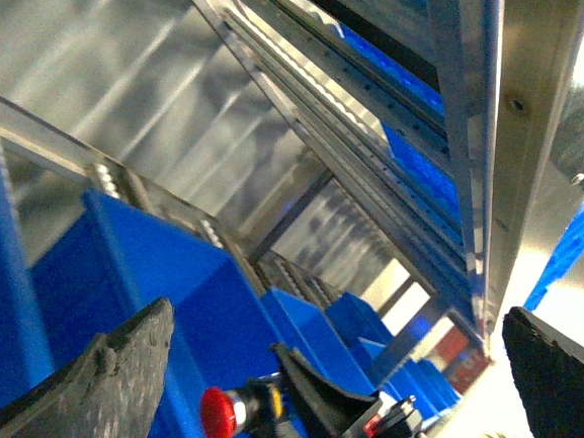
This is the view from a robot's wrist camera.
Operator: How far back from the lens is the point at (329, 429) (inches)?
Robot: approx. 10.8 inches
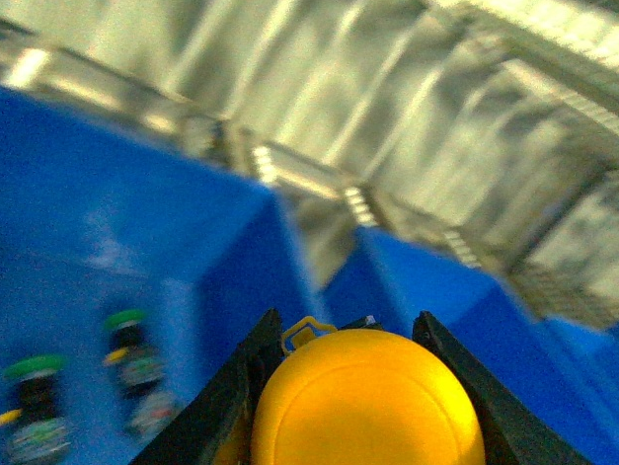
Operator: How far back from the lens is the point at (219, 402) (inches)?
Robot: approx. 2.6 inches
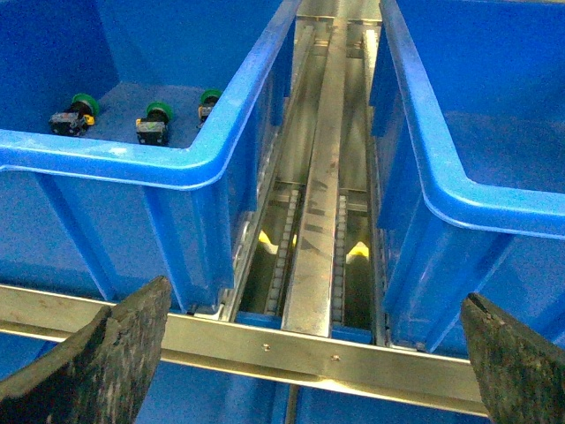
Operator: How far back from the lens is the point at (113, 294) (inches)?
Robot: approx. 11.2 inches
